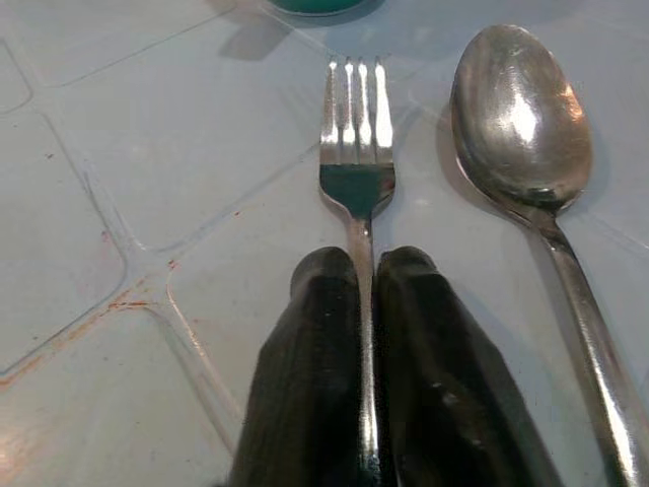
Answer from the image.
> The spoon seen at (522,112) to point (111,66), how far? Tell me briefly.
That's roughly 16.4 centimeters.
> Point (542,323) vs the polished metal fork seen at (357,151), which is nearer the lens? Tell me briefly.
point (542,323)
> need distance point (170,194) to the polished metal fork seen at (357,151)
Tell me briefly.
Approximately 6.1 centimeters.
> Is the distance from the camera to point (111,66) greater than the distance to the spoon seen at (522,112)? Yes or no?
Yes.
